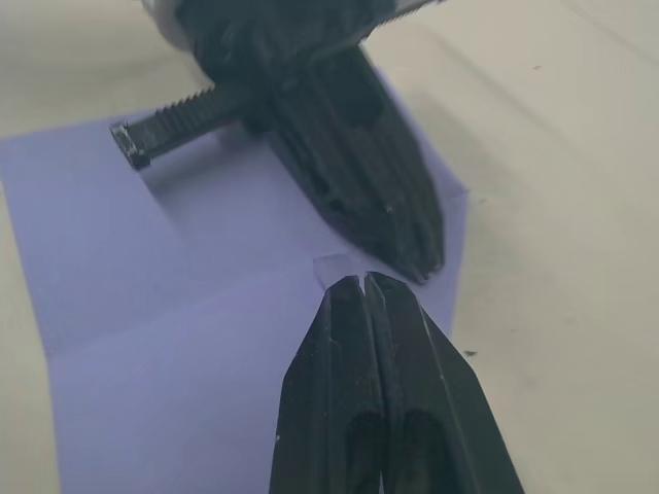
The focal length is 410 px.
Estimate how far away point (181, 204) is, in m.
0.126
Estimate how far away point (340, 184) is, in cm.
11.5
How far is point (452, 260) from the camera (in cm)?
13.1
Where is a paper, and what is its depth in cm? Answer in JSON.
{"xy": [179, 277], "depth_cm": 11.3}
